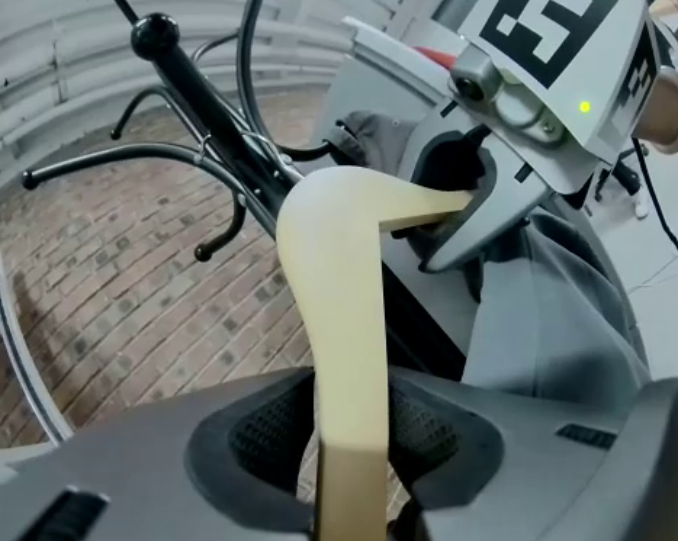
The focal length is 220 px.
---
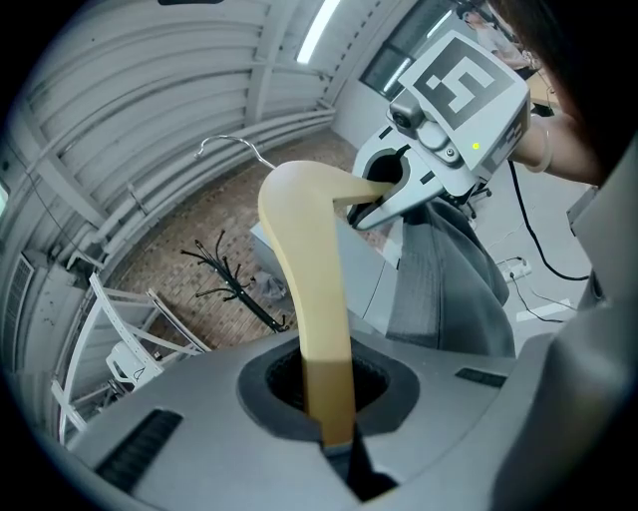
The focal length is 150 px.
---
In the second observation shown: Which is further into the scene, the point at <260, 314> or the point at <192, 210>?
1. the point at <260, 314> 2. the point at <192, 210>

2

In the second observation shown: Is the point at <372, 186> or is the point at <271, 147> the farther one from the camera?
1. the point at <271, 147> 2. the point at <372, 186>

1

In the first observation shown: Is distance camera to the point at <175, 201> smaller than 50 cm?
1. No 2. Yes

1

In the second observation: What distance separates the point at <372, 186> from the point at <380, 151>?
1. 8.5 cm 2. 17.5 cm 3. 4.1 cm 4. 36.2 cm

3

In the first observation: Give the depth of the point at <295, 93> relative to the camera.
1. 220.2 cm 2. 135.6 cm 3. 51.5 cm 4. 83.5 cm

2

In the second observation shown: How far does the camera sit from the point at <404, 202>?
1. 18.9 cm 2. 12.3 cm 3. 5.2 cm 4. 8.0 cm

2

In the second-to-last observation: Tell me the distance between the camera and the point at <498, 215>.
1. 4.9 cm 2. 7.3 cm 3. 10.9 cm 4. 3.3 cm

3

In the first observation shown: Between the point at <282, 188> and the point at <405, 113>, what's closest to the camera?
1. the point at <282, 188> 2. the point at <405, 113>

1

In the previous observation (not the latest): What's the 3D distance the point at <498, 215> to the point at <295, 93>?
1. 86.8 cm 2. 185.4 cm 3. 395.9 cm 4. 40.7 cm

2

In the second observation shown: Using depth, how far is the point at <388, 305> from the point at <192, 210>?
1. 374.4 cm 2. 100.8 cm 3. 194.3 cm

3

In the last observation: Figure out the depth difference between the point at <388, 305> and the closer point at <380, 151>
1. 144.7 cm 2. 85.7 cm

2

